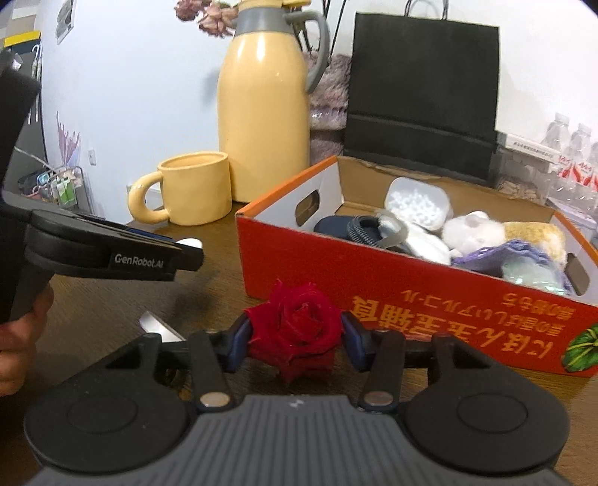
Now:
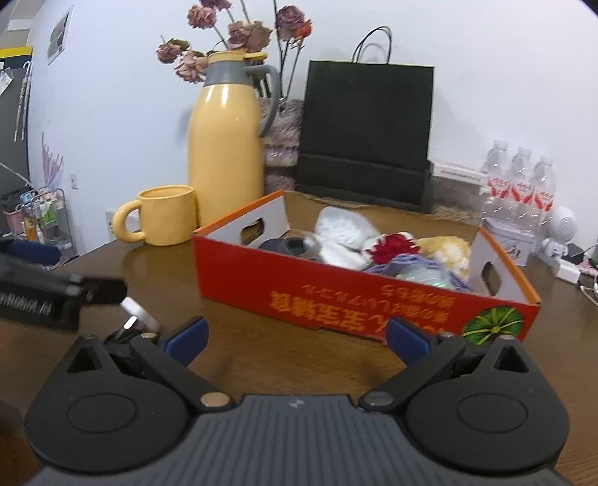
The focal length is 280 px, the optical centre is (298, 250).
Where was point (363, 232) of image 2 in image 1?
[443, 211]
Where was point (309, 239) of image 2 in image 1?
[389, 220]
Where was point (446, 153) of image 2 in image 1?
[506, 122]
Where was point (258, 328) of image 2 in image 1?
hidden
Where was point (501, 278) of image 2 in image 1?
[589, 275]
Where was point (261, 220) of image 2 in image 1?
[315, 192]
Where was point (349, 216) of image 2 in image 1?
[425, 190]
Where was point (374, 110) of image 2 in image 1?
[434, 69]
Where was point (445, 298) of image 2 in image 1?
[566, 309]
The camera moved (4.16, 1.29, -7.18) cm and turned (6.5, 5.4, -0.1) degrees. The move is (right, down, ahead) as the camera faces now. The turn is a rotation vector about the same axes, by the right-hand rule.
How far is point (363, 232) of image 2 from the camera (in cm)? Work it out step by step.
In image 1: (443, 211)
Lens distortion: too large to triangulate
Depth by eye ≈ 34.4 cm
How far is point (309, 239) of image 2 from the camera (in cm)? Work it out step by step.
In image 1: (389, 220)
Lens distortion: small
Without the rotation = (389, 220) rotated by (-6.5, -5.4, 0.1) degrees = (360, 252)
Parallax in x = 360 − 309 = 51 px
Pixels from centre = 360 − 298 = 62 px
Depth = (focal length × move right − pixels from centre × move ahead) ÷ parallax = (280 × 4.16 − 62 × (-7.18)) ÷ 51 = (1164.8 − (-445.16)) ÷ 51 = 1609.96 ÷ 51 = 31.6 cm
